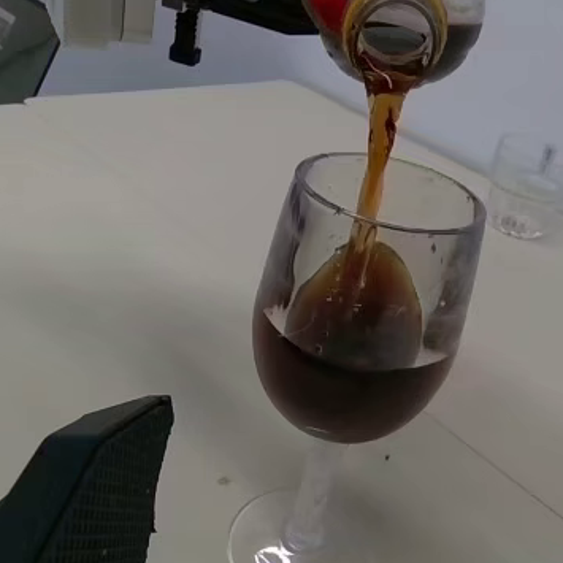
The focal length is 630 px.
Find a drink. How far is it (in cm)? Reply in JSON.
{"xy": [338, 403], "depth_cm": 19.2}
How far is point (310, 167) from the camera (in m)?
0.187
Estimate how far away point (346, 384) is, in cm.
18.8
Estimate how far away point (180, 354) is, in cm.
38.3
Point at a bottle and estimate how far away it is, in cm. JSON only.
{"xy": [387, 21], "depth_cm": 18.2}
